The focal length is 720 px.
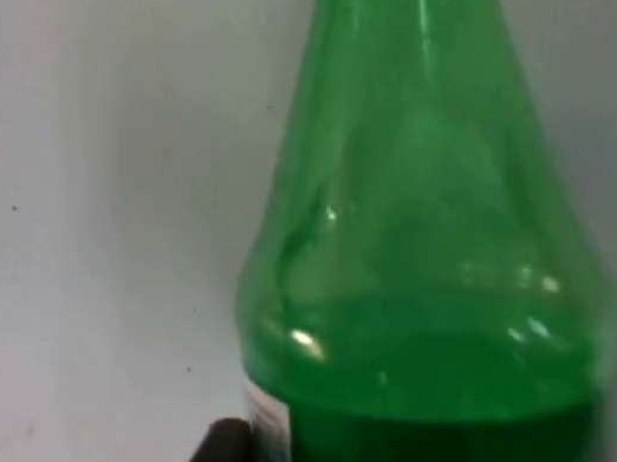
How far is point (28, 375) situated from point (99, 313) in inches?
0.88

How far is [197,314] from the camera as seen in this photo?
0.514 ft

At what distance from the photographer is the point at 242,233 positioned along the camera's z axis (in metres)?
0.154

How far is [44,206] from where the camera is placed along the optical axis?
154 millimetres

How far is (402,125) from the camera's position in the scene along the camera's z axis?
146 millimetres

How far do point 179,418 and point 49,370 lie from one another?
31 millimetres

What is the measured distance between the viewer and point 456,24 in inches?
5.69

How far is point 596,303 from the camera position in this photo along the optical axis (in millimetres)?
154

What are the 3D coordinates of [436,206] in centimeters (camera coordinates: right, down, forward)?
(2.6, -0.5, 14.8)

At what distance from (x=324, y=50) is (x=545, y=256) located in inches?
2.45

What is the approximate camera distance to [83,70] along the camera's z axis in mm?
150

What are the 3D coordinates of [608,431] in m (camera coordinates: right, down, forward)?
(0.066, 0.044, 0.160)

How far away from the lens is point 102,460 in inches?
6.40

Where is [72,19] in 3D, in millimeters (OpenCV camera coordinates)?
(-48, -43, 148)

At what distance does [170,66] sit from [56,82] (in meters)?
0.024

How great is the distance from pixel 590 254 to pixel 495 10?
53mm

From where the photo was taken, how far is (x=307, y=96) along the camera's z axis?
0.485 feet

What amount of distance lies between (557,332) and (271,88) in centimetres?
7.8
